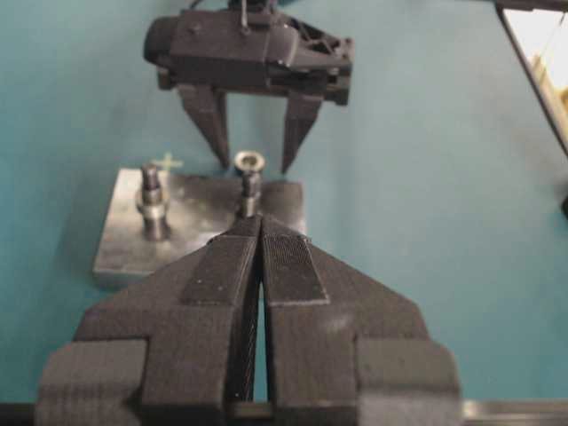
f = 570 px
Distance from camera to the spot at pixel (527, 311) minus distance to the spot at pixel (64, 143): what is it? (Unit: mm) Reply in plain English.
Something like -67 mm.
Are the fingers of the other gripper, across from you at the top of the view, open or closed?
They are open, with a gap between them.
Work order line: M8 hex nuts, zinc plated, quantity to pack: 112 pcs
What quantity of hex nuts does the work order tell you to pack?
The work order says to pack 112 pieces.
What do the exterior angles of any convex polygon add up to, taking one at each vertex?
360 degrees
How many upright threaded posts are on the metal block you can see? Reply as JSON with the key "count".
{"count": 2}
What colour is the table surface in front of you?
The table surface is blue-green, or teal.
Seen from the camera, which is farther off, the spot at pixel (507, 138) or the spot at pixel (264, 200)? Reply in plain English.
I'd go with the spot at pixel (507, 138).
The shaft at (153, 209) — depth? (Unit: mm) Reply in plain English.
Roughly 364 mm from the viewpoint.
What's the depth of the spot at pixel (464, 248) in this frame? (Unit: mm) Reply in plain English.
420 mm, roughly.
